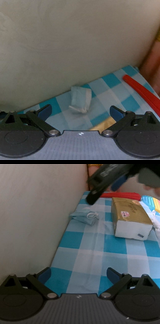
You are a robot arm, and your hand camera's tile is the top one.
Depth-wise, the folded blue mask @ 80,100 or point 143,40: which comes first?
the folded blue mask @ 80,100
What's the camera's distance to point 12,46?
11.2 cm
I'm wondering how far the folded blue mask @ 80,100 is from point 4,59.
19.8 cm
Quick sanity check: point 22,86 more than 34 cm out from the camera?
no
